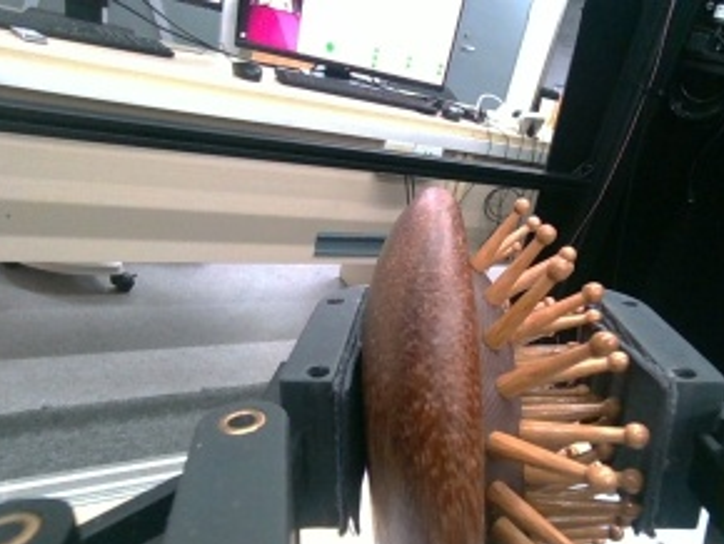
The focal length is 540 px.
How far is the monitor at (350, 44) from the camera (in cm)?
153.0
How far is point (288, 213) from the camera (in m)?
1.319
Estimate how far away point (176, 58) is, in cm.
123.1
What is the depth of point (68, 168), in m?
1.054
